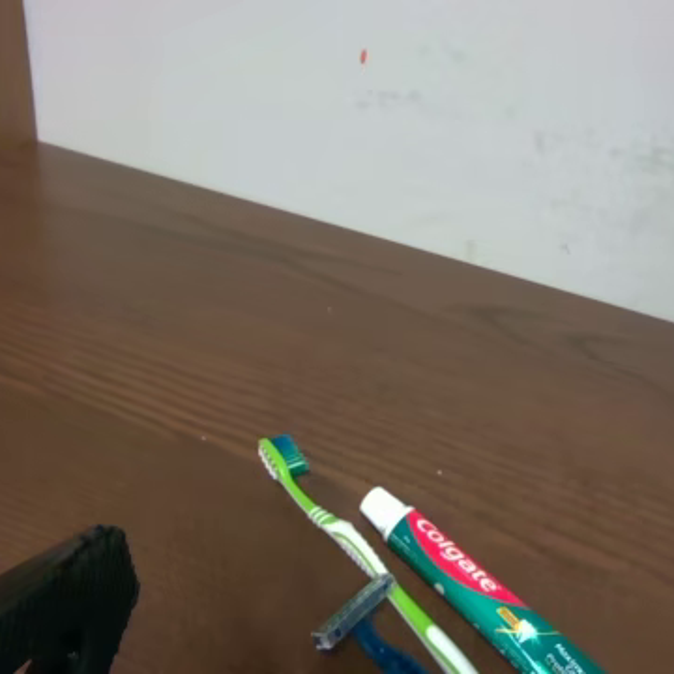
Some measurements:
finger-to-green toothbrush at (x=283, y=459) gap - 0.243 metres
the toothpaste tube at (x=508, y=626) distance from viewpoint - 0.261 metres
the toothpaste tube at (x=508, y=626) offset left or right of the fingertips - 0.044 metres to the right
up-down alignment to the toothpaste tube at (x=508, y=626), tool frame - 0.155 metres down
